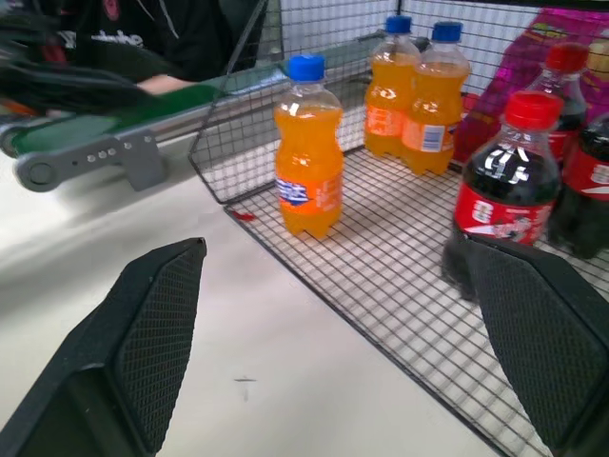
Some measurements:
[request] The spot at (x=153, y=361) is how far from the camera in centimeters?
[reply] 6.8 centimeters.
[request] Camera distance of the spot at (x=600, y=239) in centimeters?
[reply] 31.7 centimeters.
[request] camera distance: the spot at (x=459, y=112) less than the spot at (x=374, y=407)? Write 1 for yes and 0 for no.
[reply] 0
